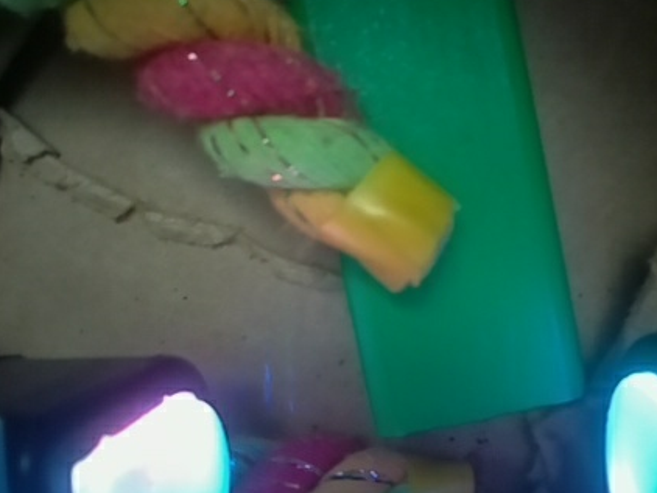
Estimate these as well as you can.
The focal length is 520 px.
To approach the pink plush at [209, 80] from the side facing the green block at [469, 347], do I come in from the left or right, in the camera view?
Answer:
Right
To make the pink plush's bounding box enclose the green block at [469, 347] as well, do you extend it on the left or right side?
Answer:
Right
